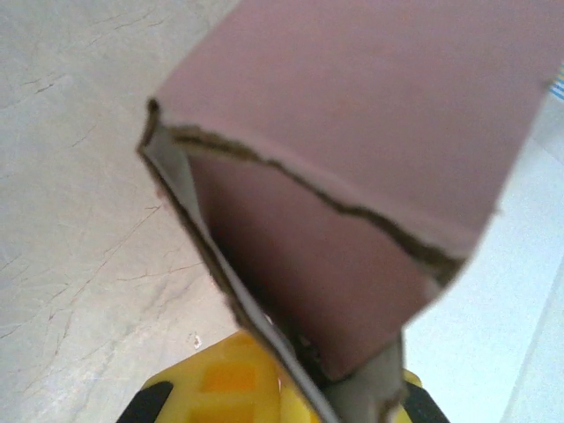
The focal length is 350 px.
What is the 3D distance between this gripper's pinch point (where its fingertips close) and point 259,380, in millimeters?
28

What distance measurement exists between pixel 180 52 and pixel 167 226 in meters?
0.106

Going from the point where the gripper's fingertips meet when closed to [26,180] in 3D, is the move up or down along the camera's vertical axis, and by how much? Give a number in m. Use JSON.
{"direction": "up", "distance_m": 0.050}

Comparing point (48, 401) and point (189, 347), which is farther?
point (189, 347)

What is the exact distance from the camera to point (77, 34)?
17.0 cm

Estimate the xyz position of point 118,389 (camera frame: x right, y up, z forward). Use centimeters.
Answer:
(-8.9, -10.0, 19.3)

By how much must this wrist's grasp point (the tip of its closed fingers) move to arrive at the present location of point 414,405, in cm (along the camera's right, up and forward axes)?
(2.2, 0.4, -3.7)

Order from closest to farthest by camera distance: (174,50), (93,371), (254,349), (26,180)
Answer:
(254,349)
(26,180)
(93,371)
(174,50)

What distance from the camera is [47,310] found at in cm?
16.8

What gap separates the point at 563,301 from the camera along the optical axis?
1.520 ft

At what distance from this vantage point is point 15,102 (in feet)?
0.508

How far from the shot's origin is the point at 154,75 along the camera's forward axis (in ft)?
0.650

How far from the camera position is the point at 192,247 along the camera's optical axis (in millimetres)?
221

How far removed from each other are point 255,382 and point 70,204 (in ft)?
0.494

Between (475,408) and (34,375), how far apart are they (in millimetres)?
512

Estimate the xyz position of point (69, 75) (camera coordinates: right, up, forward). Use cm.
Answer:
(-10.2, 6.8, 16.9)

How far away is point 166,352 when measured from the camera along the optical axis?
0.697ft

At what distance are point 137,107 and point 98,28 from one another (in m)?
0.042

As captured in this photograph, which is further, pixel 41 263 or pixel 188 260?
pixel 188 260

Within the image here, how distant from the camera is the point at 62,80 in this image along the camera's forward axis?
0.548ft

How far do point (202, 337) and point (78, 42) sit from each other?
0.184 m

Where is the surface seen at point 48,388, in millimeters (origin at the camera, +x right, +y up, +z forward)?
(-113, -87, 170)

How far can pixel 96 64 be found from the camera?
17.7 cm

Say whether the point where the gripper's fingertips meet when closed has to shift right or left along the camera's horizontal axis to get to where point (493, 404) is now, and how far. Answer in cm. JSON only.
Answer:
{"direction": "right", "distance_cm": 29.1}

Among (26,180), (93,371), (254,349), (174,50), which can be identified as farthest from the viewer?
(174,50)

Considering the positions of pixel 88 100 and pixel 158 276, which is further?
pixel 158 276
